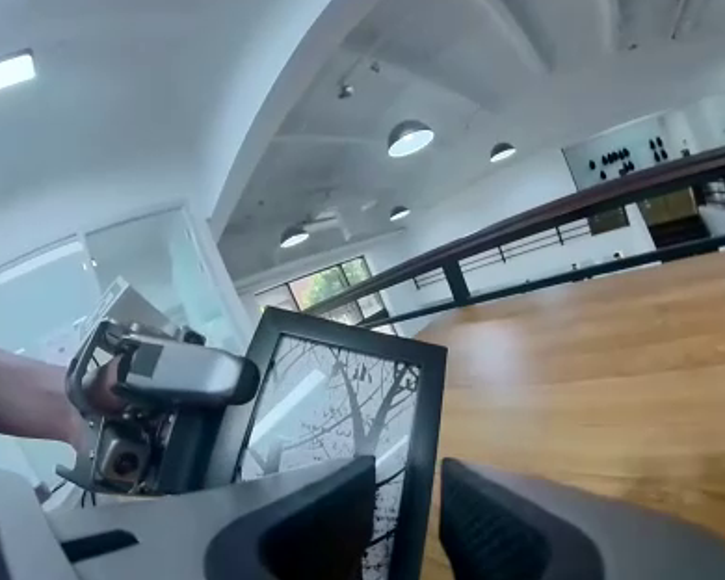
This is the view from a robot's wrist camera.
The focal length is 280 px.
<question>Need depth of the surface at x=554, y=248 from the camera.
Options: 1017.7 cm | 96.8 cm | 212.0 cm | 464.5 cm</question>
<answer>464.5 cm</answer>
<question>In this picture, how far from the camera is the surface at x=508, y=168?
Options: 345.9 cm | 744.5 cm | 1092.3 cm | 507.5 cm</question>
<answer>507.5 cm</answer>
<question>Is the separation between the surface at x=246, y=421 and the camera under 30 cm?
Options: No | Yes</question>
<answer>Yes</answer>
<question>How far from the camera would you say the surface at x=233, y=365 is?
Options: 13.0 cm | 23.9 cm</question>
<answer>13.0 cm</answer>
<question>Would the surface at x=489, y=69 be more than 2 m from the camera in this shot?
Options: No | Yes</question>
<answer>Yes</answer>
